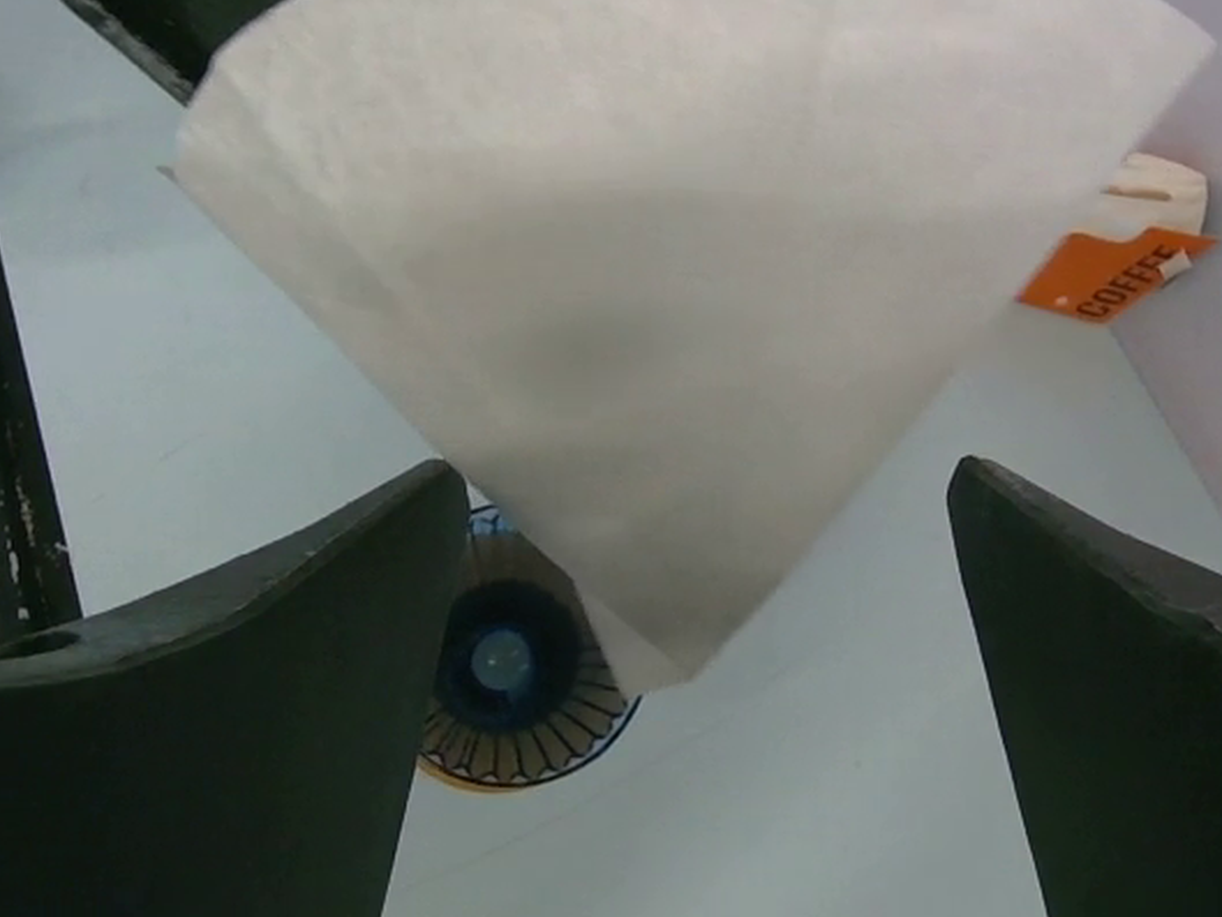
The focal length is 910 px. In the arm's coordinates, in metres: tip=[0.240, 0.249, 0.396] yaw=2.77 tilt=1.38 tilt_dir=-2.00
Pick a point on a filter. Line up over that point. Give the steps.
Filter: at (680, 257)
Where the gripper would land: (705, 476)
Error right in the image ≈ -0.018 m
Error up in the image ≈ 0.006 m
Image right, in the arm's axes = (cos(yaw), sin(yaw)) = (cos(2.77), sin(2.77)) = (-0.932, 0.363)
Image up, in the arm's axes = (-sin(yaw), cos(yaw)) = (-0.363, -0.932)
Move = error right × image right + error up × image up = -0.018 × (-0.932, 0.363) + 0.006 × (-0.363, -0.932) = (0.015, -0.012) m
New position = tip + move = (0.240, 0.249) + (0.015, -0.012) = (0.255, 0.237) m
Length of the move = √(0.015² + (-0.012)²) = 0.019 m
Lined up already (within 0.02 m)? 0.019 < 0.02, so yes
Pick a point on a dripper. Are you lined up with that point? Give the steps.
Dripper: at (507, 671)
Where the gripper would land: (705, 476)
Error right in the image ≈ -0.009 m
Error up in the image ≈ 0.008 m (measured in the arm's xy plane; from this camera angle, the point appears below the landing spot)
Image right, in the arm's axes = (cos(yaw), sin(yaw)) = (cos(2.77), sin(2.77)) = (-0.932, 0.363)
Image up, in the arm's axes = (-sin(yaw), cos(yaw)) = (-0.363, -0.932)
Move = error right × image right + error up × image up = -0.009 × (-0.932, 0.363) + 0.008 × (-0.363, -0.932) = (0.005, -0.011) m
New position = tip + move = (0.240, 0.249) + (0.005, -0.011) = (0.245, 0.238) m
Length of the move = √(0.005² + (-0.011)²) = 0.012 m
Lined up (within 0.02 m)? 0.012 < 0.02, so yes
